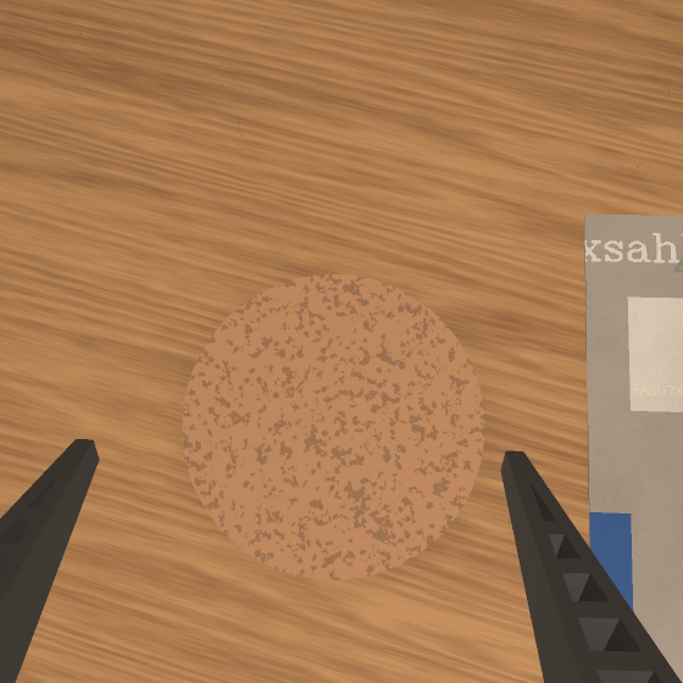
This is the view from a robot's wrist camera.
Along the direction of approach, how far does the coaster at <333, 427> lie ahead of the tips? 4.1 cm.
Along the direction of approach, how far does the spot at <176, 246> lie ahead of the tips? 8.7 cm.
Along the direction of approach, how far does the spot at <376, 46> lie ahead of the tips? 13.6 cm.
Along the direction of approach, how far does the spot at <393, 323> lie ahead of the tips? 6.4 cm.
